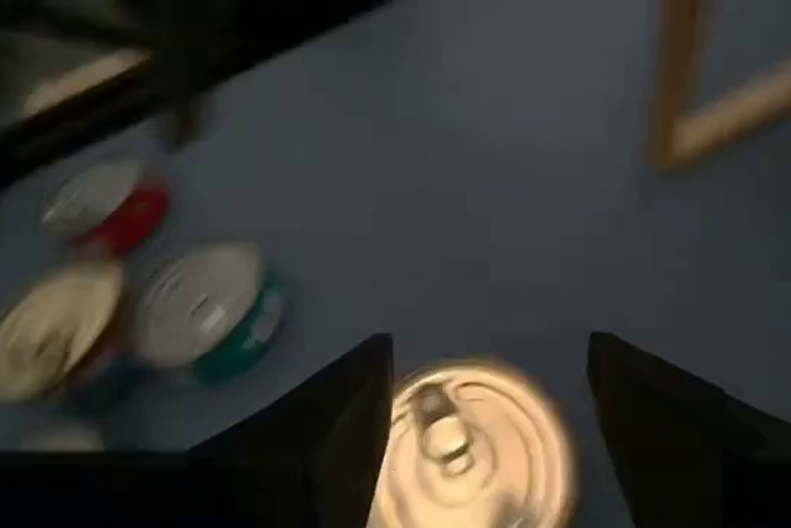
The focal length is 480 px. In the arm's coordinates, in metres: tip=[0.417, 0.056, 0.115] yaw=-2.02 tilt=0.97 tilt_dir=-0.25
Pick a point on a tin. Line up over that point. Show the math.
Tin: pixel (465, 449)
Where the gripper would land: (536, 436)
Error right in the picture ≈ -0.027 m
Error up in the picture ≈ -0.004 m
Picture right, in the arm's axes = (cos(yaw), sin(yaw)) = (cos(-2.02), sin(-2.02)) = (-0.434, -0.901)
Picture up, in the arm's axes = (-sin(yaw), cos(yaw)) = (0.901, -0.434)
Move = error right · picture right + error up · picture up = -0.027 · (-0.434, -0.901) + (-0.004) · (0.901, -0.434) = (0.008, 0.026) m
New position = tip + move = (0.417, 0.056) + (0.008, 0.026) = (0.425, 0.082) m
Distance to move = √(0.008² + 0.026²) = 0.027 m
Lined up before the move (within 0.02 m)? 0.027 ≥ 0.02, so no
